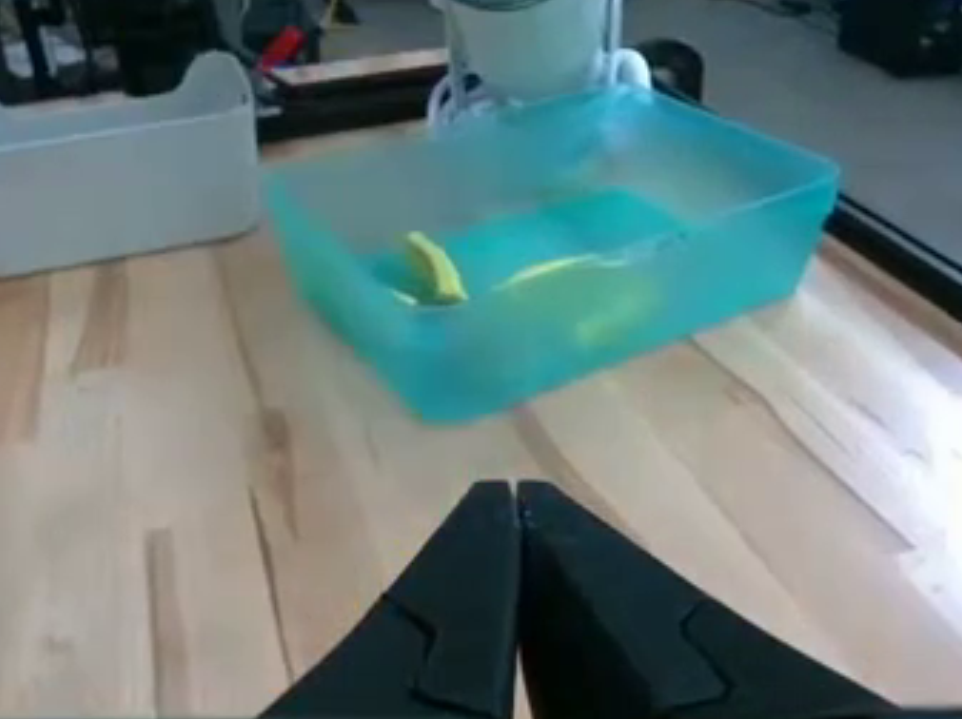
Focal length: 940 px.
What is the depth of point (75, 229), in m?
0.548
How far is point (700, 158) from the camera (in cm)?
56.8
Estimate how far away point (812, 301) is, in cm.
49.2
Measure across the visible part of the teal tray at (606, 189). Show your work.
Physical size ≈ 27.1 cm
Edges: (311, 306), (838, 180)
Size in pixels = sqrt((838 - 311)^2 + (306 - 180)^2) = 542 px
